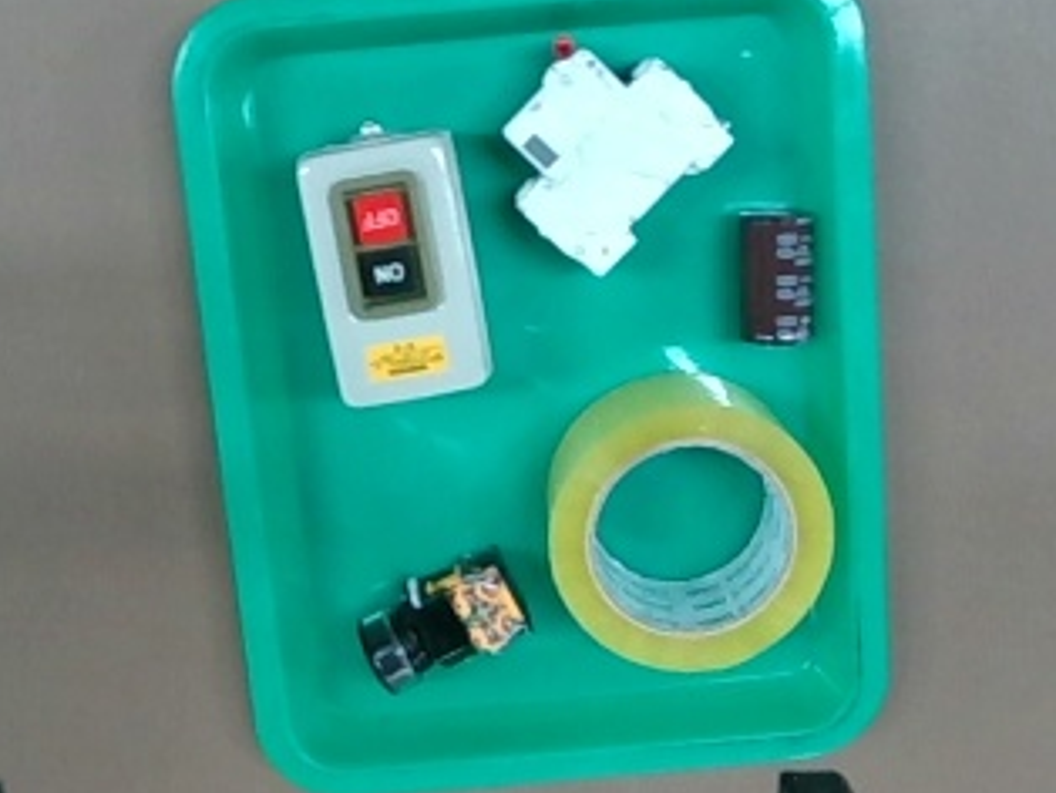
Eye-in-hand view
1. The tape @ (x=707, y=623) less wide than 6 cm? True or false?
false
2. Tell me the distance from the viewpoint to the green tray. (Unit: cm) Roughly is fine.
55 cm
